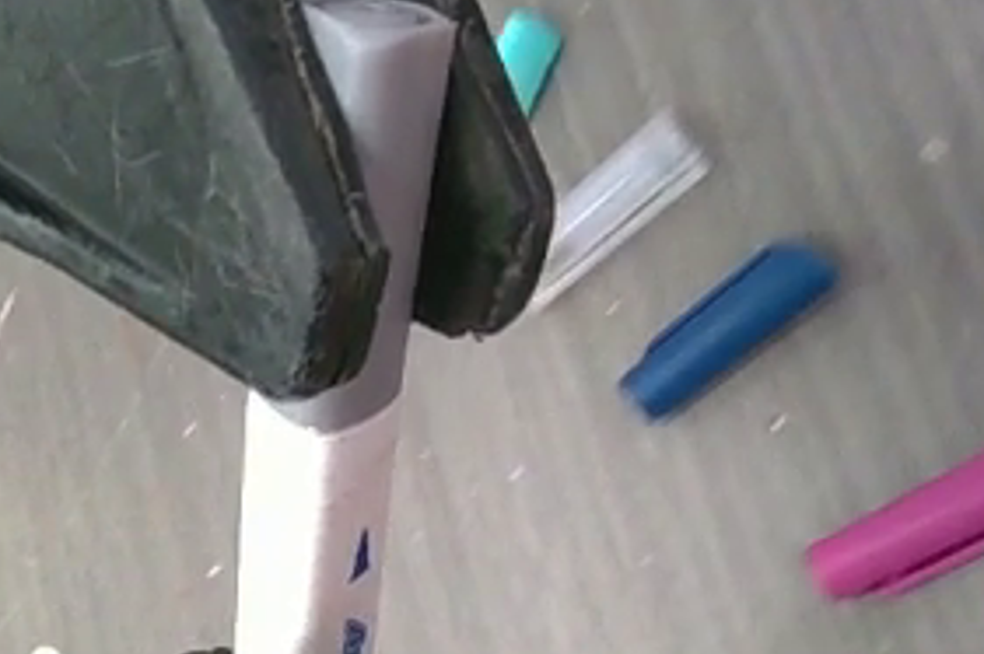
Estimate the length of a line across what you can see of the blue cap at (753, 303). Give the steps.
True span ≈ 4.1 cm
Opposite edges: (635, 398), (819, 252)
Span in pixels = √((819 − 635)² + (398 − 252)²) = 235 px
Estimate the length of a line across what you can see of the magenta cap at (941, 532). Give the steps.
True span ≈ 1.5 cm
Opposite edges: (917, 487), (959, 563)
Span in pixels = √((959 − 917)² + (563 − 487)²) = 87 px
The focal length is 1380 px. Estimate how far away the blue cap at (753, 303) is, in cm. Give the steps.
Depth = focal length × true span / span in pixels = 1380 × 4.1 / 235 = 24.1 cm
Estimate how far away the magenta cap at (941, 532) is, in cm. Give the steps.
Depth = focal length × true span / span in pixels = 1380 × 1.5 / 87 = 23.8 cm
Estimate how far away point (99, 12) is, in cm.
10.1
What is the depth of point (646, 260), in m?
0.27
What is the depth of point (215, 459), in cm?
32.1
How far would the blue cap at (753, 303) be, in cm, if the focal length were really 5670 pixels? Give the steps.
Depth = focal length × true span / span in pixels = 5670 × 4.1 / 235 = 98.9 cm
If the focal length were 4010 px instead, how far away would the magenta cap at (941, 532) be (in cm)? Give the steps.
Depth = focal length × true span / span in pixels = 4010 × 1.5 / 87 = 69.1 cm
